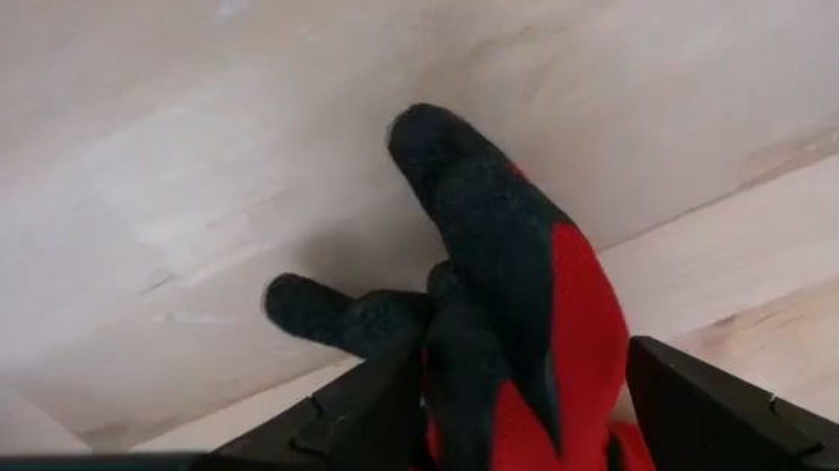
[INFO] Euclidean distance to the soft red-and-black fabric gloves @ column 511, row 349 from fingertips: 19 mm
